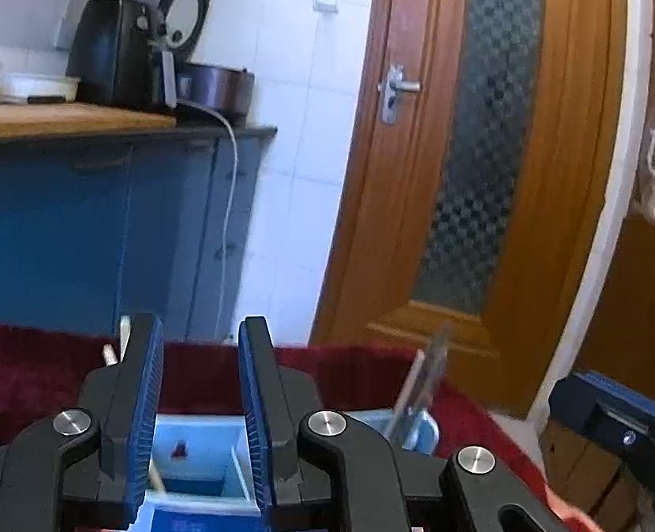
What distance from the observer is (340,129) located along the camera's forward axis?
1.524 meters

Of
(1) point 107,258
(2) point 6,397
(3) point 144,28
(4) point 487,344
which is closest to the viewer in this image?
(2) point 6,397

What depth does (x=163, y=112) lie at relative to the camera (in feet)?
3.697

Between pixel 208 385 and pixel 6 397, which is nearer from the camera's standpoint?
pixel 6 397

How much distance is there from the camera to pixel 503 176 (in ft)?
4.801

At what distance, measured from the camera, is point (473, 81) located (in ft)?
4.577

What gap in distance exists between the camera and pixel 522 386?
5.306ft

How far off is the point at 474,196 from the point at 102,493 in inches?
60.54

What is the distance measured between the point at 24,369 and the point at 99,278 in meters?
0.478

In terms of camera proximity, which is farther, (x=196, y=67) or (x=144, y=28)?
(x=196, y=67)

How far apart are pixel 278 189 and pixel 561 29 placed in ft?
3.585

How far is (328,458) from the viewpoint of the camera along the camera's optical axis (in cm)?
8.0

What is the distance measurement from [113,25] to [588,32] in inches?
55.67

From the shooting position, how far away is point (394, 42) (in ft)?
4.578

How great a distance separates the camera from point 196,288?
1323 millimetres

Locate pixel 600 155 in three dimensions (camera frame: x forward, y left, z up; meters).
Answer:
(1.378, -0.906, 0.309)

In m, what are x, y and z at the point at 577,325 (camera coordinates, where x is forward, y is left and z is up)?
(1.493, -0.857, -0.220)

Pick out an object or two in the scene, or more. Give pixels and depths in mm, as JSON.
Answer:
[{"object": "light blue utensil holder", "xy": [192, 530], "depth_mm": 197}, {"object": "wooden door", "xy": [476, 103], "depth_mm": 1413}]
